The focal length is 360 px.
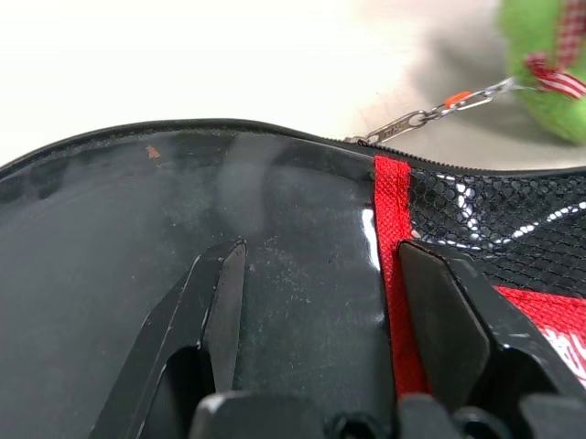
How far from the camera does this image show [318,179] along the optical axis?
120 millimetres

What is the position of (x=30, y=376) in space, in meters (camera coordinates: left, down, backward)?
(0.069, 0.041, -0.093)

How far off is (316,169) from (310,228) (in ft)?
0.066

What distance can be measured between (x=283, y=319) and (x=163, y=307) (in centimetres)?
4.1

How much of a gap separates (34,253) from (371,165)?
4.29 inches

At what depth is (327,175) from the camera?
0.120 meters

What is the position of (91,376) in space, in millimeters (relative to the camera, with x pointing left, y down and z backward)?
(52, 40, -92)

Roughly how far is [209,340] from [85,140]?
9.3 cm

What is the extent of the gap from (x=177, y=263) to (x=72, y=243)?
0.114 feet

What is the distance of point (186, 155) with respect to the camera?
0.403ft

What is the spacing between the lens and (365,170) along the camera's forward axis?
0.114 meters

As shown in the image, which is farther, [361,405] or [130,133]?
[130,133]

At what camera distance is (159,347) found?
0.200 feet

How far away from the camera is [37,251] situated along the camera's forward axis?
0.112 metres

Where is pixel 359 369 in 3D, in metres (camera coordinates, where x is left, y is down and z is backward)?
(-0.017, 0.039, -0.093)

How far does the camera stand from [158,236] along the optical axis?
0.372 ft

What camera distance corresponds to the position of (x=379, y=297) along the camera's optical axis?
101 mm

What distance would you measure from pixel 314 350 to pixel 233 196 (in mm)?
55

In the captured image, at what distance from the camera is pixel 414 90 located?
15.5 cm

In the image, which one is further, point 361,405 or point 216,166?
point 216,166
